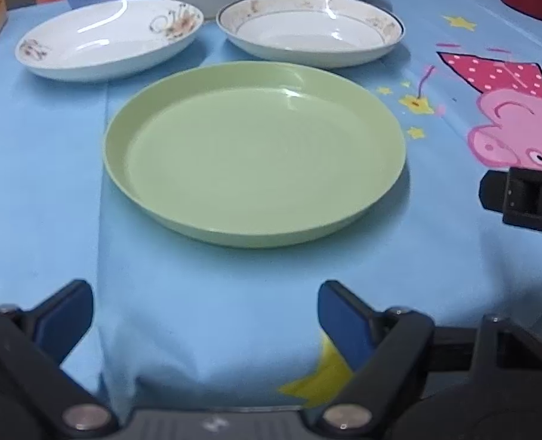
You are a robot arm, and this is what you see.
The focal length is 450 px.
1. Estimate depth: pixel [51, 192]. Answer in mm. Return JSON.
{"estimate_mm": 243}
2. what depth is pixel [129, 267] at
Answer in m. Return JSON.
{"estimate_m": 0.206}
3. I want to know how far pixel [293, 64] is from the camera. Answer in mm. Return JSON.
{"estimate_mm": 345}
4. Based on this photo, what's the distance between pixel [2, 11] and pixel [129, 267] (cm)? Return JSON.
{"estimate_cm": 50.0}
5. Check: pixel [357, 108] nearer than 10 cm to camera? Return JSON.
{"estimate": false}
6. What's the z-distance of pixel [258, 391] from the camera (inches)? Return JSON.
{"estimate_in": 7.0}
